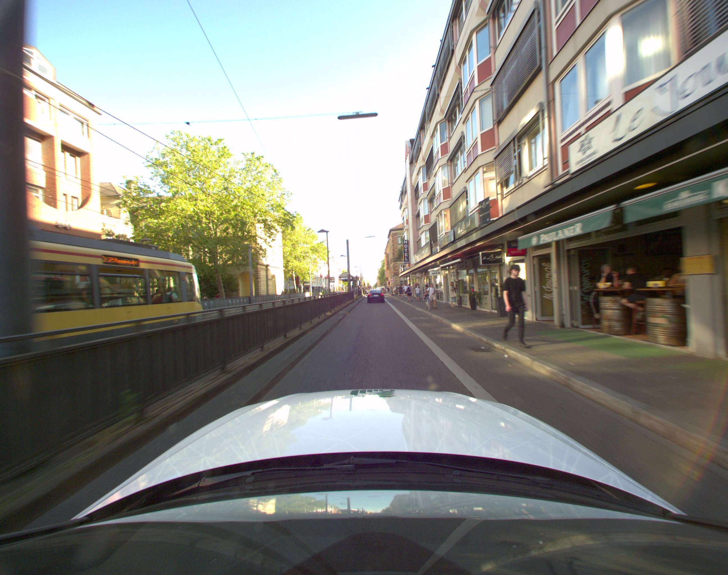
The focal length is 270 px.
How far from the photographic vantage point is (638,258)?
9.42 m

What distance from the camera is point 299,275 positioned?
6420cm

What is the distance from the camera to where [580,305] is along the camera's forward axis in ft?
24.5

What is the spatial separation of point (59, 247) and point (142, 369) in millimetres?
7470

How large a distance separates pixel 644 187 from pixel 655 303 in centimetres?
225

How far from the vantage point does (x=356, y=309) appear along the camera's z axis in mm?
20390

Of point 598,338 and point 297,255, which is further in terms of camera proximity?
point 297,255

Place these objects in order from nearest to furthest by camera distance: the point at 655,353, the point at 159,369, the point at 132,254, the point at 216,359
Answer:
1. the point at 159,369
2. the point at 216,359
3. the point at 655,353
4. the point at 132,254

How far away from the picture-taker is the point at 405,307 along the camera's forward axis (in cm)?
2006

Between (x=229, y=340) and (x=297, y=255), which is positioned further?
(x=297, y=255)

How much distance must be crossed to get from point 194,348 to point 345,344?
14.7ft

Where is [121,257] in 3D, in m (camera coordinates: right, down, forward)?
(-7.91, -0.90, 8.72)

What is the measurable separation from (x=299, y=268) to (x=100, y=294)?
53.8 meters

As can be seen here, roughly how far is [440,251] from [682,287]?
41.0ft

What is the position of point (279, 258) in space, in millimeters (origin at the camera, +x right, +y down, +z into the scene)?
(-18149, -5488, 55190)

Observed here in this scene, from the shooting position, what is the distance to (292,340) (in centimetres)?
683

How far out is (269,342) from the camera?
5.76 meters

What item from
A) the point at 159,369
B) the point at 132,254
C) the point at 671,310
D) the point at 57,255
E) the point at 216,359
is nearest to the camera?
the point at 159,369

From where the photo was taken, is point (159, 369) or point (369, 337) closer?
point (159, 369)

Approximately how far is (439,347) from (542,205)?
4348 millimetres

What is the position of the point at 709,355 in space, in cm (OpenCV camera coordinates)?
(557, 113, 447)

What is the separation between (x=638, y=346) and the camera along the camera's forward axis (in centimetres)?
532

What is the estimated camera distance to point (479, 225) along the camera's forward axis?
11180 millimetres
